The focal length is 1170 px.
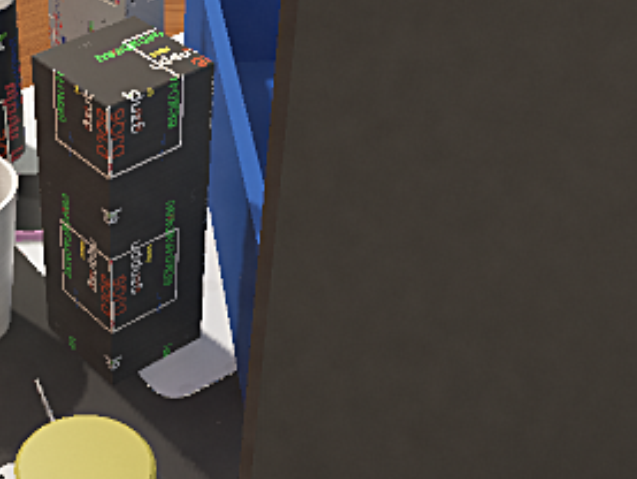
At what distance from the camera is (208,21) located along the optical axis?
0.79 metres

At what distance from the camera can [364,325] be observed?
1.181 feet

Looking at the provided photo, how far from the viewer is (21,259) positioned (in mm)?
766

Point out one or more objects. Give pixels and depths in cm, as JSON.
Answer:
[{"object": "box", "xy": [123, 192], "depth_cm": 60.2}]

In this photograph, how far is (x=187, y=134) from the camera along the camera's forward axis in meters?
0.62

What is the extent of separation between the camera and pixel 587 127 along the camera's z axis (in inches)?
13.94

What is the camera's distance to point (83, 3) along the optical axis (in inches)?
32.57

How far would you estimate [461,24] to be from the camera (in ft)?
1.00
